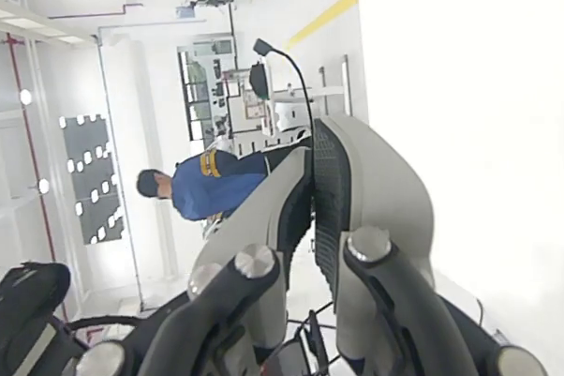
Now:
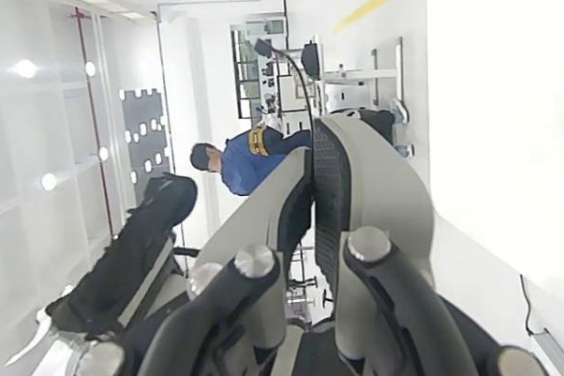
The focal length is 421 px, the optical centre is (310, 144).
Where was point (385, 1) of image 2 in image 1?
[329, 20]
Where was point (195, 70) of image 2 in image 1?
[141, 94]
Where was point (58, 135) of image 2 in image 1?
out of view
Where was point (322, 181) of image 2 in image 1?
on the gripper
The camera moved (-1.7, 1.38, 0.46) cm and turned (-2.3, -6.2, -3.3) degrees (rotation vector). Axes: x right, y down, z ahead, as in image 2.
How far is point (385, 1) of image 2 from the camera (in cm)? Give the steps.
In image 1: (329, 20)
Lens distortion: small
With the camera's turn undone = (329, 20) rotated by (2.3, 6.2, 3.3) degrees = (383, 2)
Shift in x = 383 - 385 = -2 px, too small to triangulate
Depth ~ 318.2 cm
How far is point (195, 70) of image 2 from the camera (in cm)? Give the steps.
In image 1: (141, 94)
Lens distortion: small
With the camera's turn undone = (141, 94) rotated by (2.3, 6.2, 3.3) degrees = (195, 71)
Shift in y = 71 - 70 = 1 px, too small to triangulate
Depth ~ 741.1 cm
